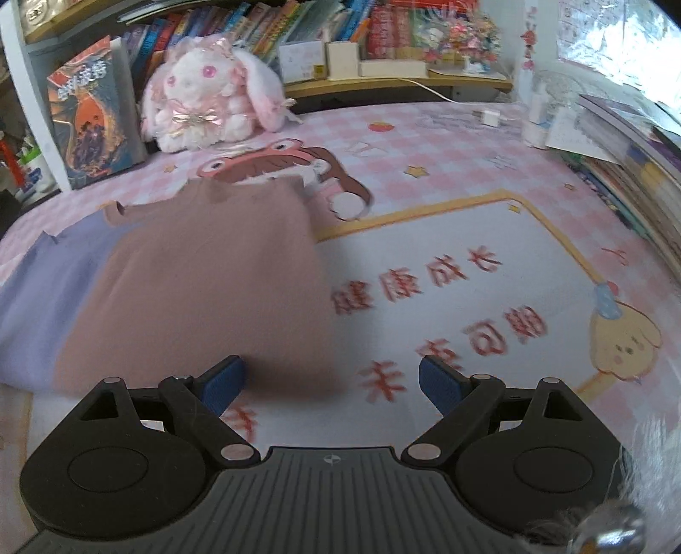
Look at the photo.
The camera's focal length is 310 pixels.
Query: How do point x=404, y=415 and point x=377, y=61 compare, which is closer to the camera?
Result: point x=404, y=415
Query: Estimate the true distance between point x=330, y=282 and point x=444, y=336. Give it in millimetres.
Result: 88
Query: At what distance from the camera does point x=472, y=385 appear? Give it in millimetres.
Result: 88
Query: please estimate depth for point x=330, y=282
Give it in millimetres.
Result: 227
Query: Next: point x=525, y=199 or point x=289, y=49, which is closer to the camera?
Result: point x=525, y=199
Query: Looking at this photo, what's the depth of point x=444, y=336? Give it in millimetres.
Result: 190
